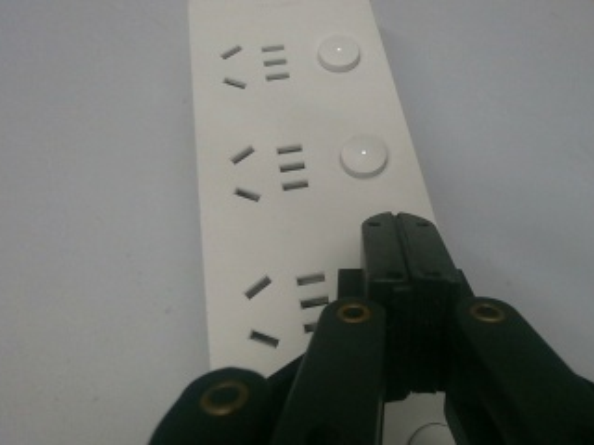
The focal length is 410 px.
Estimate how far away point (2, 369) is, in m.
0.124
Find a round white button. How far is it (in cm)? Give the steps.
Pixel: (338, 50)
Endpoints: (320, 53), (359, 53)
Size in the image = 359 − 320 = 39 px
Actual size ≈ 1.3 cm
Depth = focal length × actual size ÷ size in the image = 410 × 1.3 ÷ 39 = 13.7 cm
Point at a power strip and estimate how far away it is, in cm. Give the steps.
Pixel: (309, 165)
Endpoints: (199, 189), (419, 175)
Size in the image = √((419 − 199)² + (189 − 175)²) = 220 px
Actual size ≈ 6.5 cm
Depth = focal length × actual size ÷ size in the image = 410 × 6.5 ÷ 220 = 12.1 cm
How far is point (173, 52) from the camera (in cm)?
17.6
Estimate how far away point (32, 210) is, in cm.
14.5
